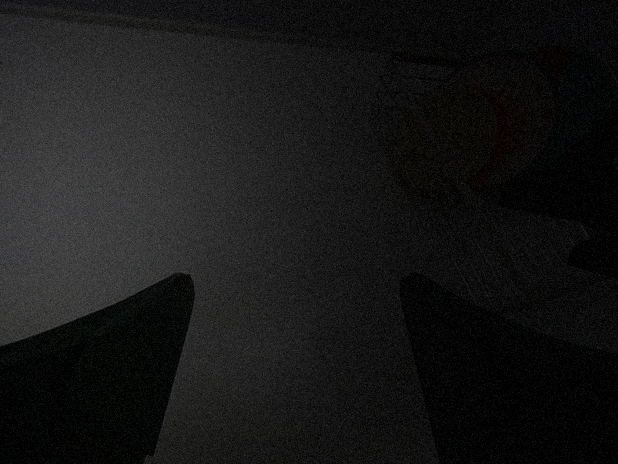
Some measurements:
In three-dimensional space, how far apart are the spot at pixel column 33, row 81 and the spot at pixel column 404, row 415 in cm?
~55.6 cm
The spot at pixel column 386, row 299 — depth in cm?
~46.2 cm
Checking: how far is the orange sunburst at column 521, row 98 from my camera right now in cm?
~51.8 cm
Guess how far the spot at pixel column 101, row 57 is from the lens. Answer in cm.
~48.4 cm
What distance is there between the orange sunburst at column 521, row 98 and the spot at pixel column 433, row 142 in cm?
~15.2 cm
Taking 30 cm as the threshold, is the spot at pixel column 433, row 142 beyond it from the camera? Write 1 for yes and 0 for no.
1
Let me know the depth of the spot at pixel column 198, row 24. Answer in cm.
~59.5 cm
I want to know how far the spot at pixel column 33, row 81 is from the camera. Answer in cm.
~42.8 cm
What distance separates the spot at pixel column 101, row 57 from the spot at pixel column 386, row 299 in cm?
~47.7 cm
